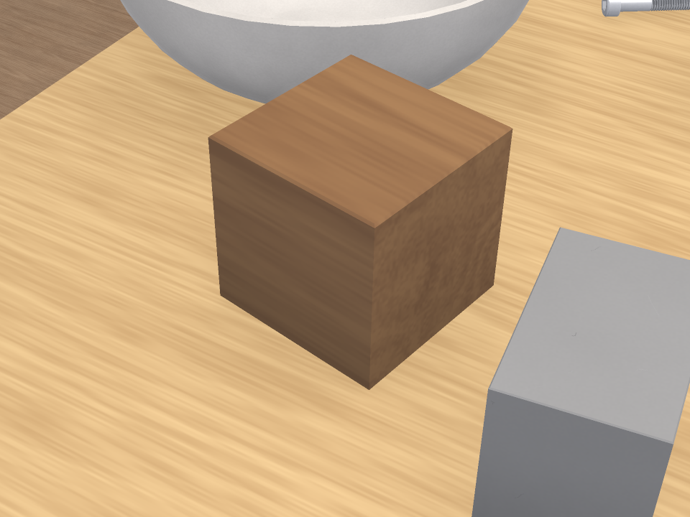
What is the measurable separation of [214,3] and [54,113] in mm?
79

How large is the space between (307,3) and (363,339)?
0.654ft

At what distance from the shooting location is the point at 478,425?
295 millimetres

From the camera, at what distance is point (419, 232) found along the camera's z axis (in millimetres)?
286

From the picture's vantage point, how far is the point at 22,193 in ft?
1.202

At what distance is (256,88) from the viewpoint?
0.367 meters

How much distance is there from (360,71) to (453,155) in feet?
0.148

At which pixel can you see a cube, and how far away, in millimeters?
(359, 214), 271 millimeters

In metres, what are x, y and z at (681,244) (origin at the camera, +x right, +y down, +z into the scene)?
(0.100, -0.004, 0.351)

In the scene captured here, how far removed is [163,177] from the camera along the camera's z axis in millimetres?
374

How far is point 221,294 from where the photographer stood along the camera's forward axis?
0.329 metres

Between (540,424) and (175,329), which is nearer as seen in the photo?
(540,424)

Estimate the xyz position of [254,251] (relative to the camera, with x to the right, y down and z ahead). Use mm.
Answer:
(-24, -2, 307)

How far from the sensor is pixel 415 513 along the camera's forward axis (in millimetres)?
274

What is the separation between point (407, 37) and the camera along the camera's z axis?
13.59 inches

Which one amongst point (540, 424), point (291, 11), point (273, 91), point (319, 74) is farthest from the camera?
point (291, 11)

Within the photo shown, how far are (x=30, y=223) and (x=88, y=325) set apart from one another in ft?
0.166

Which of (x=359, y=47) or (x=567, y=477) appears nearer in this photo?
(x=567, y=477)
